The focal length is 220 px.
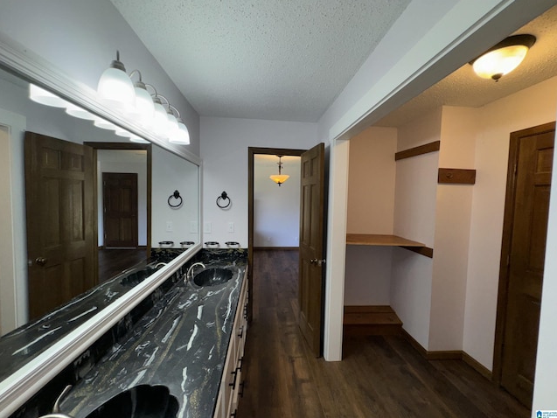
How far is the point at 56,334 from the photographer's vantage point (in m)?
0.81

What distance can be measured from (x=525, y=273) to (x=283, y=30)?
2.44 meters

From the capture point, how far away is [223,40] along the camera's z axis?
4.16 feet

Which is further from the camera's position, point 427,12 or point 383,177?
point 383,177

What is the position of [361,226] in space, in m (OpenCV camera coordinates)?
(1.05, 0.22, 2.81)

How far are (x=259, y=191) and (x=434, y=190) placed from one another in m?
4.67

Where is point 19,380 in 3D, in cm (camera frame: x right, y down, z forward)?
(-74, 49, 63)

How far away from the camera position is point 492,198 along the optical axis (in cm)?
199

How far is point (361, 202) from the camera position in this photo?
2.79m

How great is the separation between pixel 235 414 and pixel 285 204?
5197 mm

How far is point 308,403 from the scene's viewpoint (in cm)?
170

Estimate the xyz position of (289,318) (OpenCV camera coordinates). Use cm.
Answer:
(15, 142, 287)

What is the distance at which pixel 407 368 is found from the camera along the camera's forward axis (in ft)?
6.89

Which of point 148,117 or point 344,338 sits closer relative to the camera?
point 148,117

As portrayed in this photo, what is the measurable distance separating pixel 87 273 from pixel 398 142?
3.14 metres

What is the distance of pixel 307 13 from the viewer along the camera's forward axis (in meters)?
1.07

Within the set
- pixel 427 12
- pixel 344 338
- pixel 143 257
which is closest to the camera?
pixel 427 12

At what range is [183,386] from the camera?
2.78 ft

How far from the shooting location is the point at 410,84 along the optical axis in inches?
39.6

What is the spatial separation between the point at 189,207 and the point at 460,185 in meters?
2.69

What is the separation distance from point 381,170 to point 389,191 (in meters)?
0.29

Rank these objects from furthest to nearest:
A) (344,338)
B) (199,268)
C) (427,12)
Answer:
(344,338)
(199,268)
(427,12)
